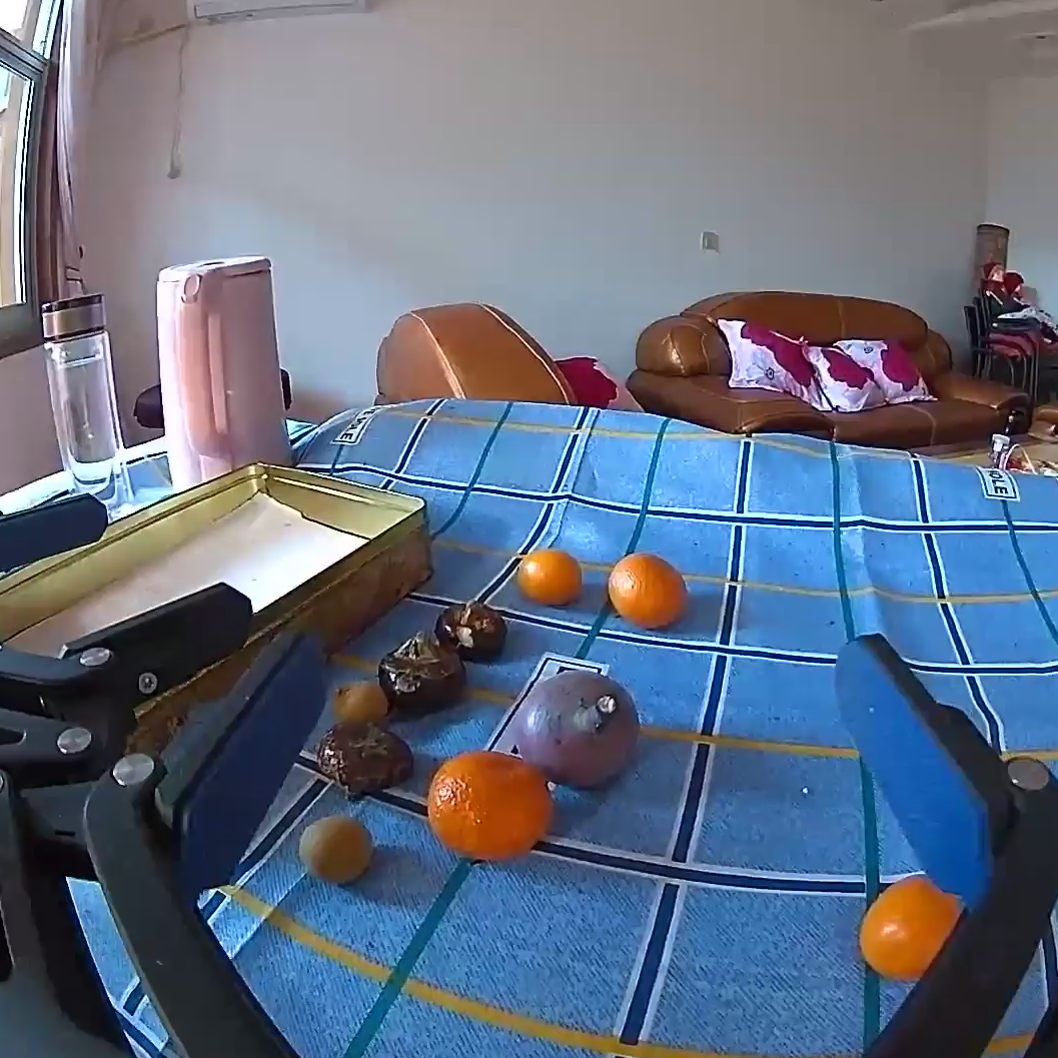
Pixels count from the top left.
> In this wrist-camera image, is the tangerine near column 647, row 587 closer to the camera than the purple fruit near column 580, row 718 or farther from it?
Farther.
> would the tangerine travel farther from the camera or closer to it on its way to the blue checked cloth near column 685, row 917?
Closer.
> Is the tangerine at a smaller or larger distance from the camera than the small orange near column 490, row 804? Say closer or farther.
Farther.
